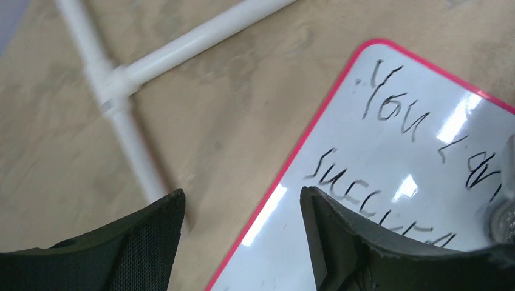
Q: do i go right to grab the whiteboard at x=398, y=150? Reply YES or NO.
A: YES
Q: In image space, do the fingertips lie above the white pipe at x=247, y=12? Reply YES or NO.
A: NO
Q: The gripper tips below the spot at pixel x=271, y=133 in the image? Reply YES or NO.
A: YES
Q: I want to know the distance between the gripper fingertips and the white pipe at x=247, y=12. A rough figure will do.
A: ~0.21 meters
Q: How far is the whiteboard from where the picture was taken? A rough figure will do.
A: ~0.28 meters
